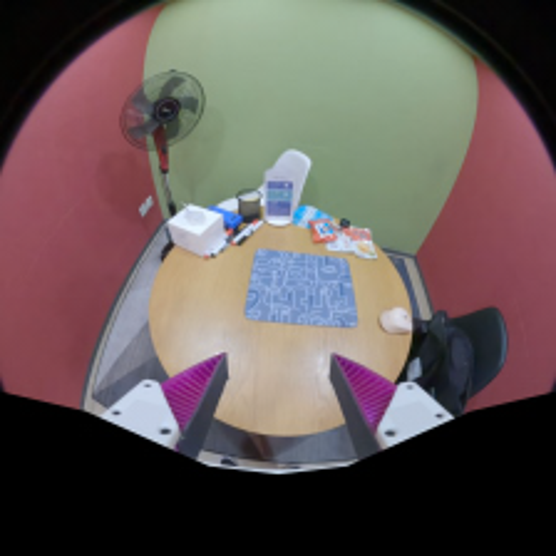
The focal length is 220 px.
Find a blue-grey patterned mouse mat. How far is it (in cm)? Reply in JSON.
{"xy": [304, 289], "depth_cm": 60.3}
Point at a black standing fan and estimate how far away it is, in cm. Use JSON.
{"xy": [165, 110], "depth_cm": 63.7}
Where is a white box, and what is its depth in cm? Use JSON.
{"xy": [202, 234], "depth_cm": 59.1}
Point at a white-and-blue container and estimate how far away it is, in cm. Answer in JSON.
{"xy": [289, 184], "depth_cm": 67.0}
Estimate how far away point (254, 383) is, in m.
0.432
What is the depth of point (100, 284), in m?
1.044
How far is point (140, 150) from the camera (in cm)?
113.2
